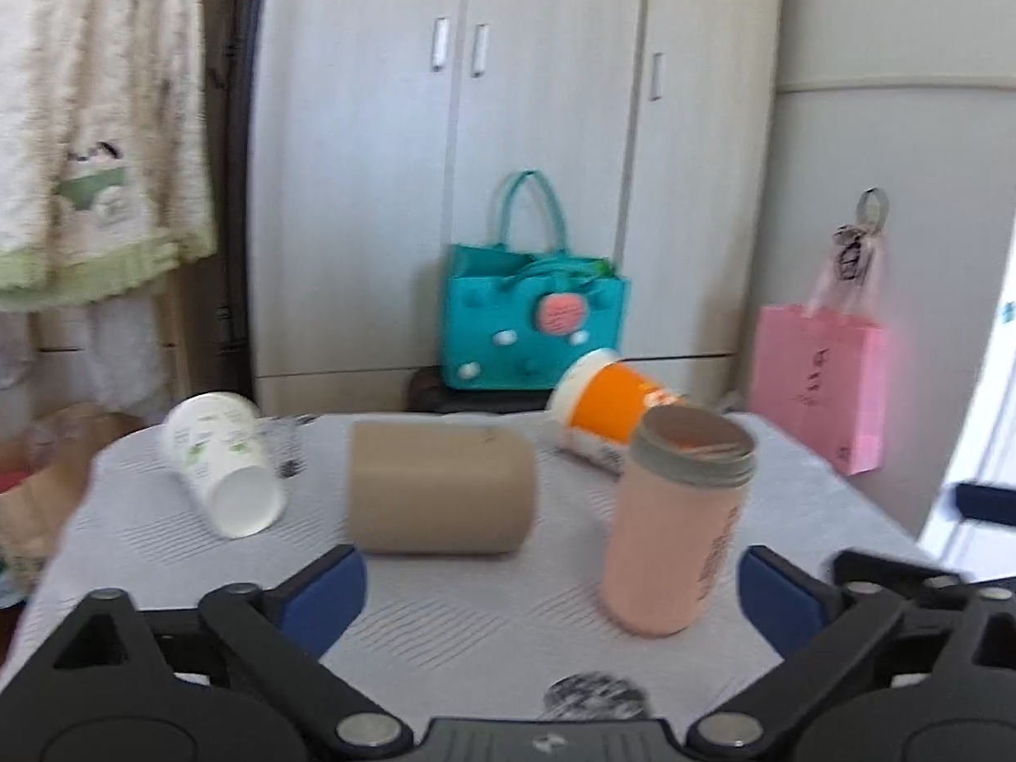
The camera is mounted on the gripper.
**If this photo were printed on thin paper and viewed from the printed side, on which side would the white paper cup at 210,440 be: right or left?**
left

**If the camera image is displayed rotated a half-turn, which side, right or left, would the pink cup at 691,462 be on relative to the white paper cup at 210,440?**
left

